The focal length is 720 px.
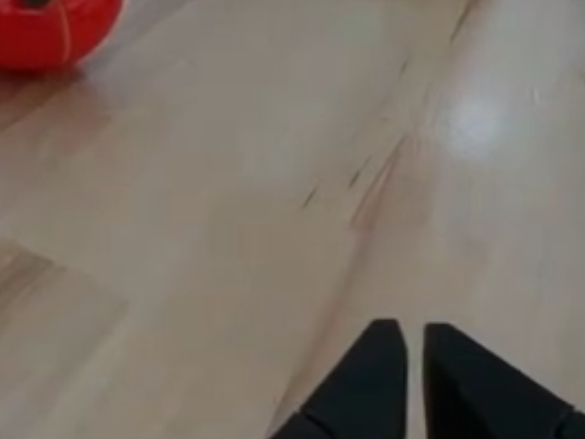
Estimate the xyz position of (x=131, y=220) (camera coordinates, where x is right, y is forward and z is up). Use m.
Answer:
(-0.047, 0.218, 0.000)

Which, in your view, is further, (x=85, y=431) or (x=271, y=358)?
(x=271, y=358)

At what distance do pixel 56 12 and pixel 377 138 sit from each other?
12.5 cm

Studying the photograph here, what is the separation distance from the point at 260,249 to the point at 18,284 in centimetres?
7.0

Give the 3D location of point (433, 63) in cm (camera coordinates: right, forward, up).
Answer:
(6.9, 34.6, 7.6)

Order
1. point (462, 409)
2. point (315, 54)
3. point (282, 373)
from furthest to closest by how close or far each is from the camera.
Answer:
1. point (315, 54)
2. point (282, 373)
3. point (462, 409)

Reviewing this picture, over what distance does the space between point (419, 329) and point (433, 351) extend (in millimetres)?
125

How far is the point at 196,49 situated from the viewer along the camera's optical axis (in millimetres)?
295

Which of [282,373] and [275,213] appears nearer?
[282,373]

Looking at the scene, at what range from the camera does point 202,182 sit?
9.40 inches

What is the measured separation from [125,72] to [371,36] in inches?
5.16

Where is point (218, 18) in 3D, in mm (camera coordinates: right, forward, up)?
(-32, 319, 87)

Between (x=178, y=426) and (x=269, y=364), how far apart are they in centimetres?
3.1

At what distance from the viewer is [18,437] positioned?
0.16 meters

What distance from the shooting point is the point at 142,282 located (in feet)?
0.66

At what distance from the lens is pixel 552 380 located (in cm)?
21.7

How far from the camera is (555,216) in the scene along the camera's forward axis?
283mm

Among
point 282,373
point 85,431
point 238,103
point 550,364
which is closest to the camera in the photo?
point 85,431

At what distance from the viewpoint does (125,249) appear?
8.23 inches

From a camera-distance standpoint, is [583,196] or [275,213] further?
[583,196]

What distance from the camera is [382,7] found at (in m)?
0.38

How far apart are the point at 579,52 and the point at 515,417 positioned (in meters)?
0.39

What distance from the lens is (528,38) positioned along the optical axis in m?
0.40
